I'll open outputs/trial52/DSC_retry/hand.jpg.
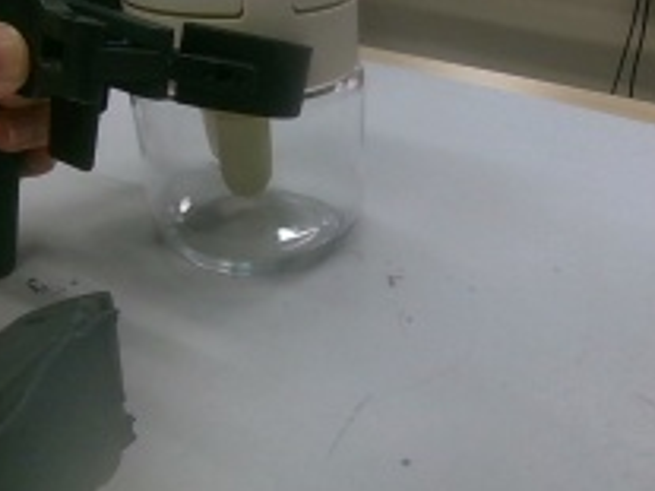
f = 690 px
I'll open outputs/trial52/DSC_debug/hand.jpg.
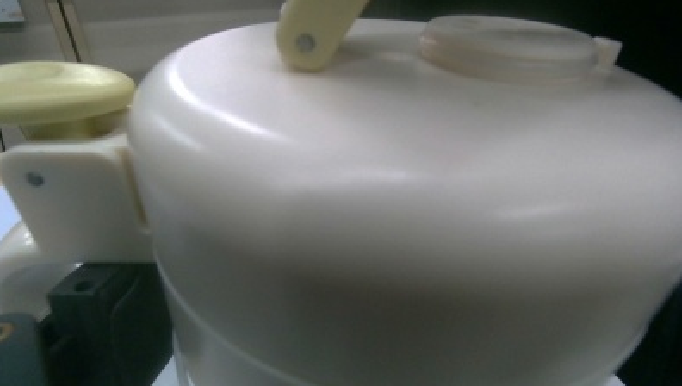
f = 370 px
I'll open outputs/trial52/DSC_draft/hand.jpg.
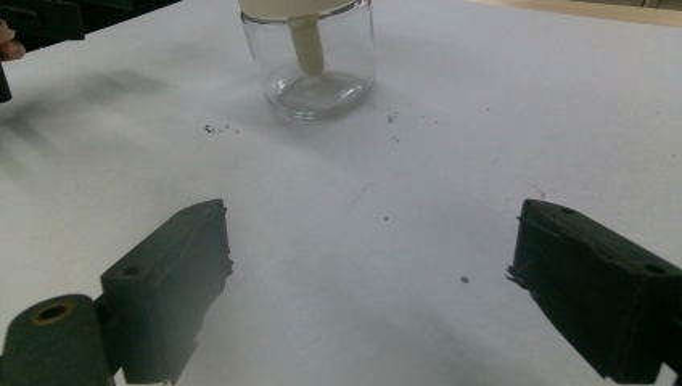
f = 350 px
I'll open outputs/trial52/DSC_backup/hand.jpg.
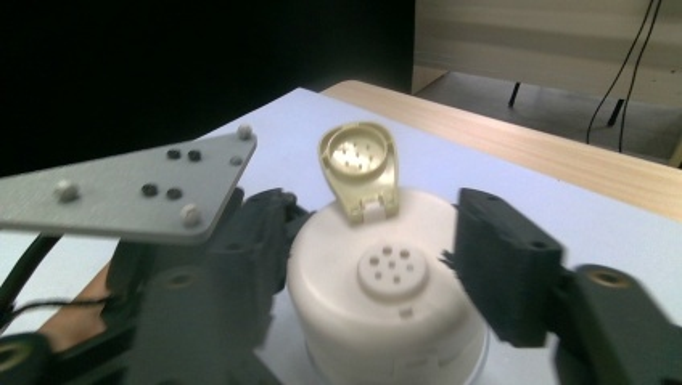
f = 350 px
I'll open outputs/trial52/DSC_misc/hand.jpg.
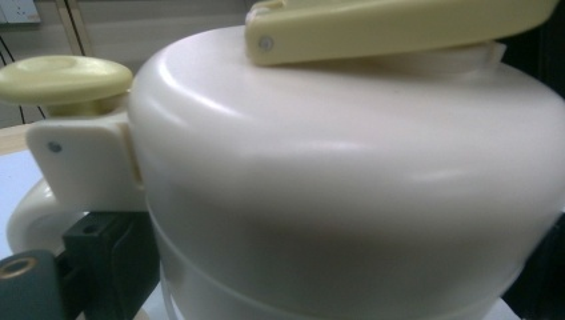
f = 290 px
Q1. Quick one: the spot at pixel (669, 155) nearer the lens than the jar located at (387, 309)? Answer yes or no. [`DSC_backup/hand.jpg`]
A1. no

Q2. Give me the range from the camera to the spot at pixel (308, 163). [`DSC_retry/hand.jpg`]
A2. about 24.3 cm

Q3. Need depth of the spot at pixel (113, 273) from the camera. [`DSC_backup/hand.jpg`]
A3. about 11.6 cm

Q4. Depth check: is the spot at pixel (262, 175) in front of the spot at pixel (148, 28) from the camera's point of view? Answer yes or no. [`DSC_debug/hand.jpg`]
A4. yes

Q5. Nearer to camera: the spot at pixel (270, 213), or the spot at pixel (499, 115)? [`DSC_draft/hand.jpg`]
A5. the spot at pixel (270, 213)

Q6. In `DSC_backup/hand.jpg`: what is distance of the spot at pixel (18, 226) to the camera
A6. about 8.7 cm

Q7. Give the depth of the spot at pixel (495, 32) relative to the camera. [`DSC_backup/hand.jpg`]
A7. about 128.8 cm

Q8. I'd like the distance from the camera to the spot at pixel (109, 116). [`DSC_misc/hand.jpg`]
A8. about 5.8 cm

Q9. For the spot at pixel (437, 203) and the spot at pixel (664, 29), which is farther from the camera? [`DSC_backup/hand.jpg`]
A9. the spot at pixel (664, 29)

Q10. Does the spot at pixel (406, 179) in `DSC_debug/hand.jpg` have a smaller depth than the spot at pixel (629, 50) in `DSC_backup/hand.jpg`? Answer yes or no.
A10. yes

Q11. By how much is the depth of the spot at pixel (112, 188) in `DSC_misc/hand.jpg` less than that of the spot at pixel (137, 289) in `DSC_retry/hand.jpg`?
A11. 18.9 cm

